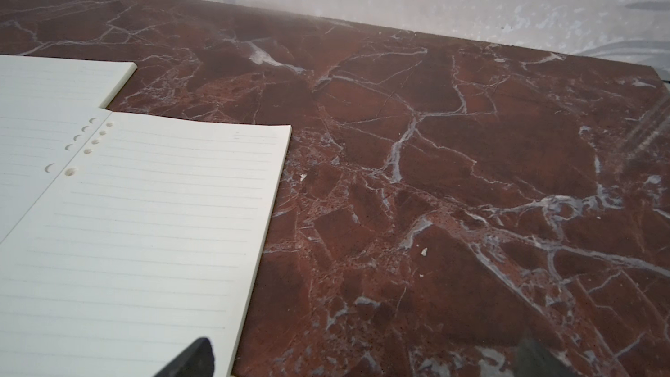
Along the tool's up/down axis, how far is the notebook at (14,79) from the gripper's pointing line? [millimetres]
up: 39 mm
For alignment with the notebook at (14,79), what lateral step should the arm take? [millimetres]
left: 327 mm
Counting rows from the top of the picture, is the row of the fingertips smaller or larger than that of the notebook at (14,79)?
larger
